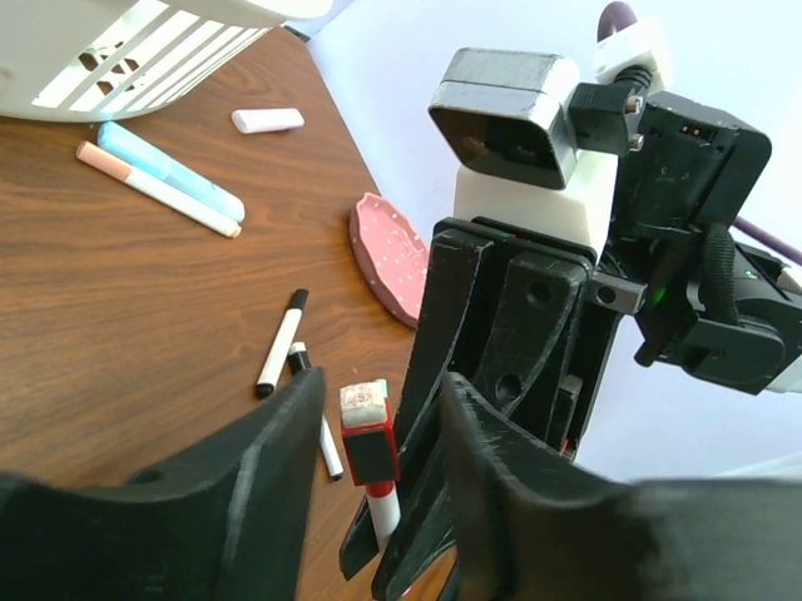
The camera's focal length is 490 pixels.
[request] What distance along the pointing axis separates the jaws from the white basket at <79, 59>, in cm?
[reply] 19.2 centimeters.
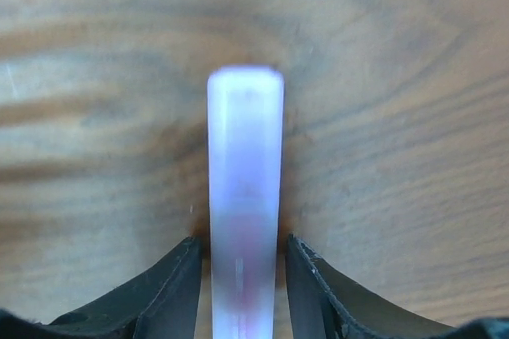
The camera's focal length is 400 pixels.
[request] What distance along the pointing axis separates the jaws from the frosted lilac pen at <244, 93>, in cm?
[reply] 2.1 centimeters.
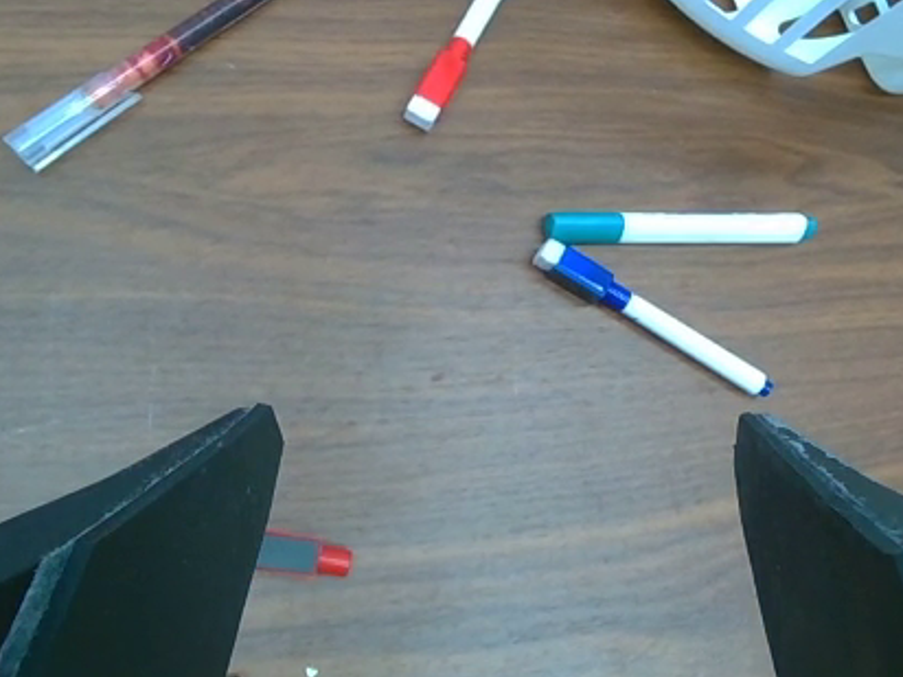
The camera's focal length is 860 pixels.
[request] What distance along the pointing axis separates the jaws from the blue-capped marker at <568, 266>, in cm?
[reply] 14.6 centimeters.
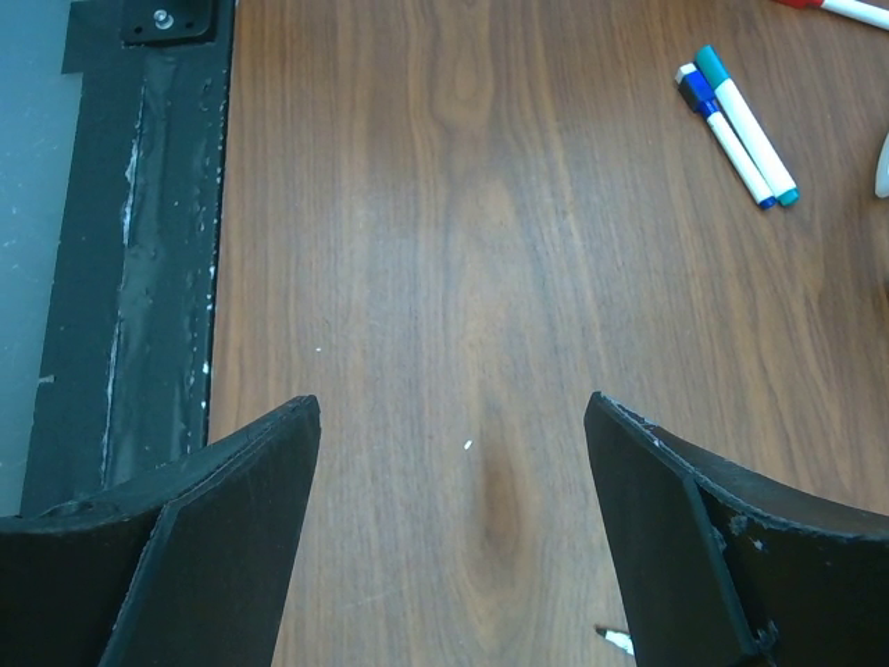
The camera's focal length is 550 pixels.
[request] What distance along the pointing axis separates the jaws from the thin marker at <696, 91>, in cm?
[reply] 27.3 centimeters.
